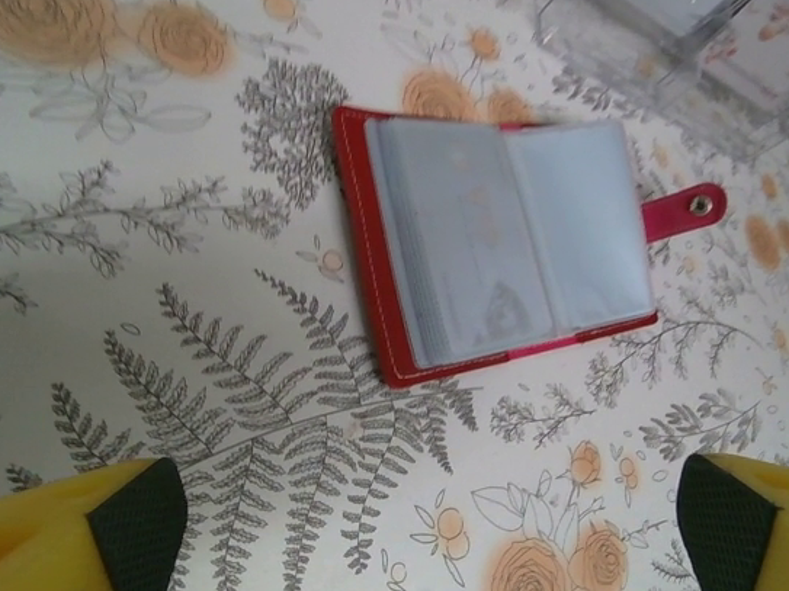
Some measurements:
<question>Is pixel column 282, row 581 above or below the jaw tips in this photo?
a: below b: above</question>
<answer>a: below</answer>
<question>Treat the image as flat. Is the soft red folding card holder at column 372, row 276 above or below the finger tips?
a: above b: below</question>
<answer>a: above</answer>
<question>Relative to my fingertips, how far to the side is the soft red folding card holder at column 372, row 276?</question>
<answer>1.8 cm left</answer>
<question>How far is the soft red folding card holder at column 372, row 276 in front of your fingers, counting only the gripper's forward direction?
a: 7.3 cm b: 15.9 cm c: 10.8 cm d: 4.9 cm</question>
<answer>c: 10.8 cm</answer>
